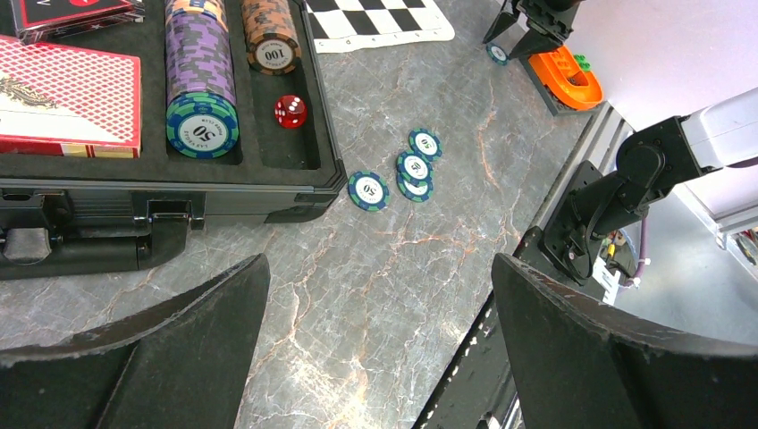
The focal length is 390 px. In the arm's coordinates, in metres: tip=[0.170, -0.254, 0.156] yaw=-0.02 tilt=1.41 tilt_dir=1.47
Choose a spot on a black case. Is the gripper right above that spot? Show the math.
Black case: pixel (117, 207)
Spot straight below the gripper: (288, 338)
Offset right in the picture ≈ -0.111 m
Offset up in the picture ≈ 0.049 m
Picture right, in the arm's axes = (cos(yaw), sin(yaw)) = (cos(-0.02), sin(-0.02)) = (1.000, -0.020)
Picture up, in the arm's axes = (-sin(yaw), cos(yaw)) = (0.020, 1.000)
Move = offset right × picture right + offset up × picture up = -0.111 × (1.000, -0.020) + 0.049 × (0.020, 1.000) = (-0.110, 0.051) m
Goal = tip + move = (0.170, -0.254) + (-0.110, 0.051) = (0.060, -0.203) m
Length of the move = √((-0.110)² + 0.051²) = 0.121 m
Lined up (within 0.02 m)? 0.121 ≥ 0.02, so no
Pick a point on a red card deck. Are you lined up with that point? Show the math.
Red card deck: pixel (70, 87)
Spot straight below the gripper: (288, 338)
Offset right in the picture ≈ -0.144 m
Offset up in the picture ≈ 0.099 m
Picture right, in the arm's axes = (cos(yaw), sin(yaw)) = (cos(-0.02), sin(-0.02)) = (1.000, -0.020)
Picture up, in the arm's axes = (-sin(yaw), cos(yaw)) = (0.020, 1.000)
Move = offset right × picture right + offset up × picture up = -0.144 × (1.000, -0.020) + 0.099 × (0.020, 1.000) = (-0.142, 0.102) m
Goal = tip + move = (0.170, -0.254) + (-0.142, 0.102) = (0.028, -0.152) m
Length of the move = √((-0.142)² + 0.102²) = 0.175 m
Lined up (within 0.02 m)? 0.175 ≥ 0.02, so no
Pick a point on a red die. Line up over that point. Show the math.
Red die: pixel (290, 112)
Spot straight below the gripper: (288, 338)
Offset right in the picture ≈ -0.030 m
Offset up in the picture ≈ 0.145 m
Picture right, in the arm's axes = (cos(yaw), sin(yaw)) = (cos(-0.02), sin(-0.02)) = (1.000, -0.020)
Picture up, in the arm's axes = (-sin(yaw), cos(yaw)) = (0.020, 1.000)
Move = offset right × picture right + offset up × picture up = -0.030 × (1.000, -0.020) + 0.145 × (0.020, 1.000) = (-0.027, 0.146) m
Goal = tip + move = (0.170, -0.254) + (-0.027, 0.146) = (0.143, -0.108) m
Length of the move = √((-0.027)² + 0.146²) = 0.148 m
Lined up to begin with (within 0.02 m)? 0.148 ≥ 0.02, so no
